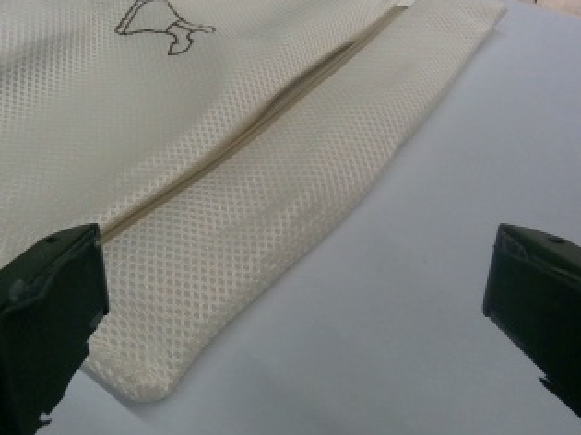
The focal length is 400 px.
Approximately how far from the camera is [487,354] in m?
0.18

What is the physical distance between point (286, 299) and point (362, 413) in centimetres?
5.4

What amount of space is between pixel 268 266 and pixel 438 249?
0.09 m

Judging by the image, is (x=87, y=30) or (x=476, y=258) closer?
(x=476, y=258)

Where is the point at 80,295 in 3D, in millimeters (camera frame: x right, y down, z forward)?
(-42, 16, 77)

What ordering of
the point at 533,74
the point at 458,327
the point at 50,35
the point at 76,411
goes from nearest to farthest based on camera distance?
the point at 76,411 < the point at 458,327 < the point at 50,35 < the point at 533,74

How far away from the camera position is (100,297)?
0.09 metres

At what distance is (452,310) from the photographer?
186 millimetres

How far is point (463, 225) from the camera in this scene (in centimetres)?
21.6

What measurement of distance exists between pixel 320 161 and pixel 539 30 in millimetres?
262

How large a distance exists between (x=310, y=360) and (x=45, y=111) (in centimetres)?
21.2

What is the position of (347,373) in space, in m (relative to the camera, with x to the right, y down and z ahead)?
(0.023, 0.063, 0.164)

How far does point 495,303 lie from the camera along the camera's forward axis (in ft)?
0.30

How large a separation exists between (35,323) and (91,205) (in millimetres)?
143

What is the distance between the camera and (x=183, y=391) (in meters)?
0.15

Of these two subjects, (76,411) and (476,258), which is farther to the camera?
(476,258)

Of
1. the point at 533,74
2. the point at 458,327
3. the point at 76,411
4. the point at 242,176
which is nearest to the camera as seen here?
the point at 76,411

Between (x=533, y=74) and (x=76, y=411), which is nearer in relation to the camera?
(x=76, y=411)

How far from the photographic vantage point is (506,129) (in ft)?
0.88

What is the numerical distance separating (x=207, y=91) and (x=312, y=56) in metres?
0.08

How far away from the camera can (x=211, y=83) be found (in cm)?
25.1

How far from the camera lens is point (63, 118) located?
0.23 metres

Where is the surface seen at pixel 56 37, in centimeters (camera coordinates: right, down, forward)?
(-15.8, -12.1, 25.6)
